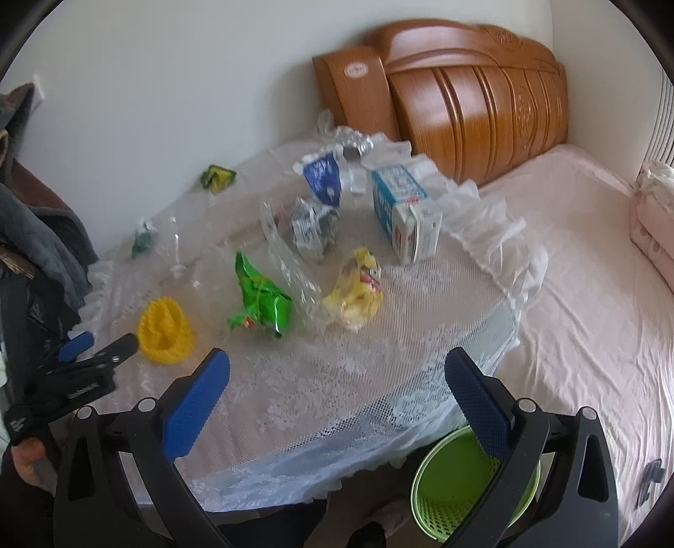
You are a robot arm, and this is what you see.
Point to the milk carton, then give the depth in mm. Answer in JSON. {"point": [405, 211], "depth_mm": 236}
does point (x=232, y=259) exceed 190 mm in distance from the camera
Answer in JSON. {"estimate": true}
Could you check which is nearer to the camera, the blue pouch or point (x=400, y=403)? Answer in JSON. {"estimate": "point (x=400, y=403)"}
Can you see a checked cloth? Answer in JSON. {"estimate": false}
Guess how far the crumpled silver wrapper at (x=312, y=226) is from the lens. Use mm. Answer in JSON. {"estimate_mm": 278}
